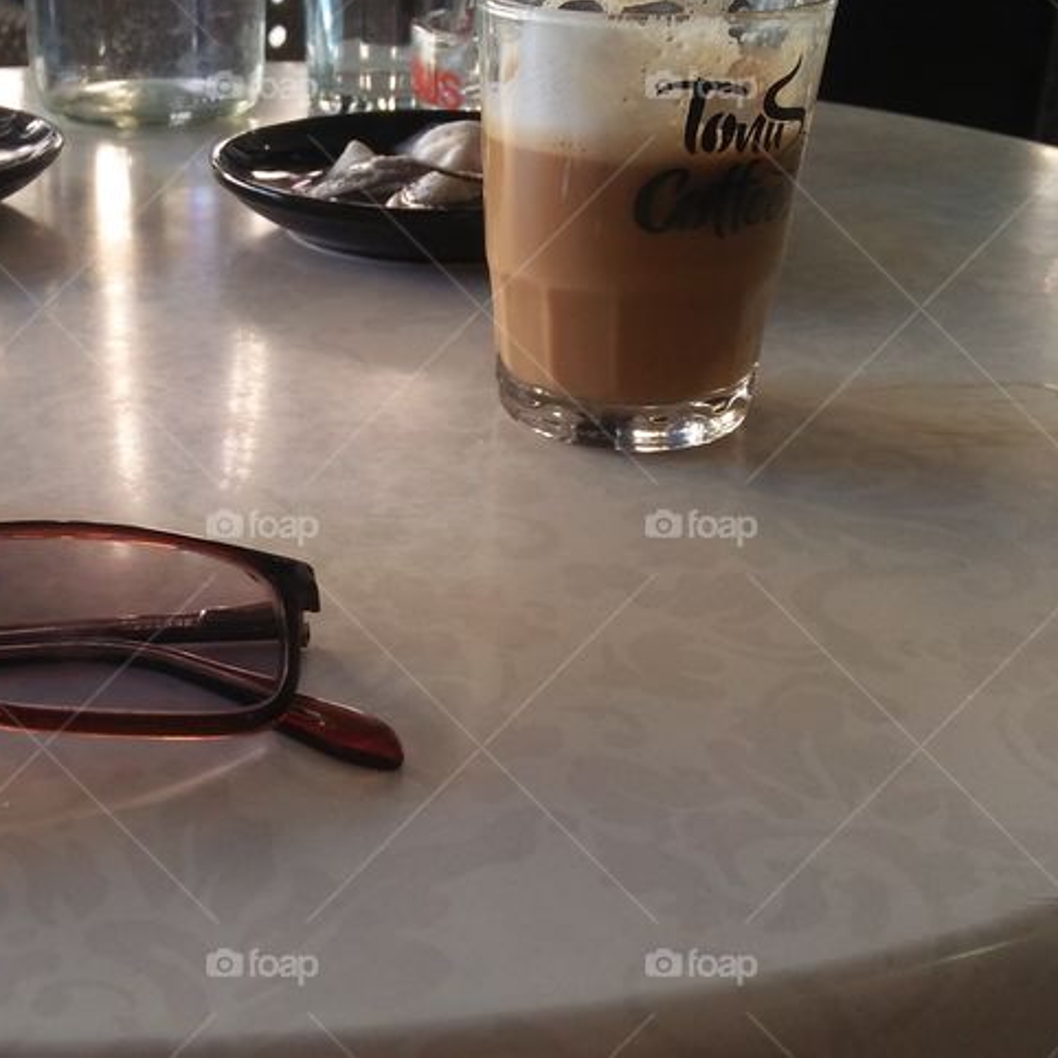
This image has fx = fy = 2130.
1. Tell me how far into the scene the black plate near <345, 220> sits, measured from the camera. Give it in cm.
49.3
